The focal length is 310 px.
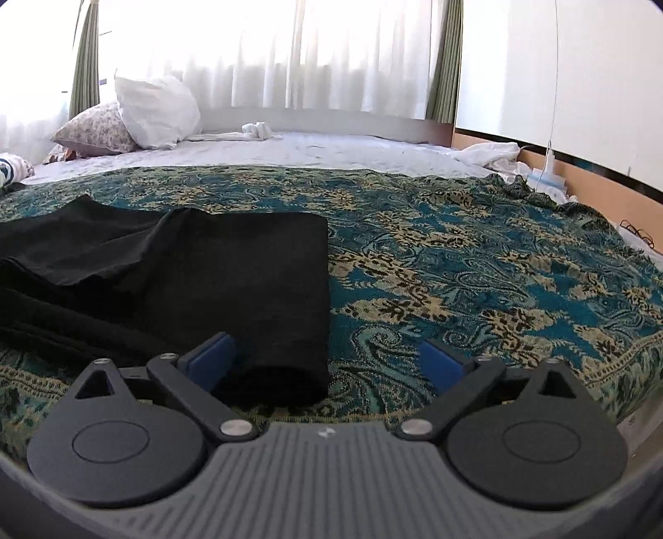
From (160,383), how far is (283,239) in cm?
18.5

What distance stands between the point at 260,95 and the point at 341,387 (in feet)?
5.82

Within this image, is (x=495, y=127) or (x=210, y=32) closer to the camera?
(x=495, y=127)

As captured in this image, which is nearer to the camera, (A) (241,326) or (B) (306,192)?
(A) (241,326)

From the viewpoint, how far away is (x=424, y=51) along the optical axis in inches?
58.87

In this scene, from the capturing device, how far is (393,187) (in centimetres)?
55.8

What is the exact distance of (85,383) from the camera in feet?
0.20

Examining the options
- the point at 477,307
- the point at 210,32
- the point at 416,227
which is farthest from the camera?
the point at 210,32

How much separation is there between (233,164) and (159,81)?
89.2 cm

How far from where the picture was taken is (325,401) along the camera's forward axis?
12.6cm

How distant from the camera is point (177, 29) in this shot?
128.1cm

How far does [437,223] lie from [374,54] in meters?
1.62

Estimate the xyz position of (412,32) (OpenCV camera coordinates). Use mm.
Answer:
(508, -1385, 1437)

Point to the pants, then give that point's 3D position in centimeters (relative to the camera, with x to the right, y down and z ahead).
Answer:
(232, 274), at (-6.4, 0.8, 20.3)

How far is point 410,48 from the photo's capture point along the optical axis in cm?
148.7

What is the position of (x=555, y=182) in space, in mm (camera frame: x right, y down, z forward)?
(745, -262, 787)

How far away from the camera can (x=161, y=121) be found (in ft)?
3.30

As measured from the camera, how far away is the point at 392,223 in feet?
1.22
